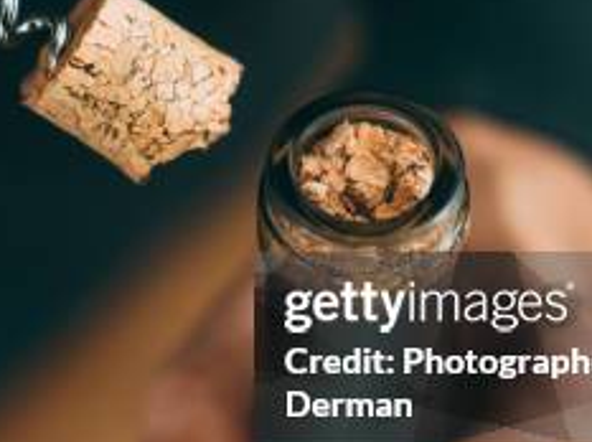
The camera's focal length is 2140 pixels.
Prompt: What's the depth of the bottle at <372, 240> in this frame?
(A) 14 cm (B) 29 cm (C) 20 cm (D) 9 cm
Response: B

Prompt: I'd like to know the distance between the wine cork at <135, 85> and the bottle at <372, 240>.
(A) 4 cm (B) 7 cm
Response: A

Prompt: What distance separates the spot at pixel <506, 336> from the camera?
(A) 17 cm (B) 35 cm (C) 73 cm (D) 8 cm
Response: B

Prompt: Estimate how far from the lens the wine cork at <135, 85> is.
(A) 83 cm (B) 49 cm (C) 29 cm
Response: C

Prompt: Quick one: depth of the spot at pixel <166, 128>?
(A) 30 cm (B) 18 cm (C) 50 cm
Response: A

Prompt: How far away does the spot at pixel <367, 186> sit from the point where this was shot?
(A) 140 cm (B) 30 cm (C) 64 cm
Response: B

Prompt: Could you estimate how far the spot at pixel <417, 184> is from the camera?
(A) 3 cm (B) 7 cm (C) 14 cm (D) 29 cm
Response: D

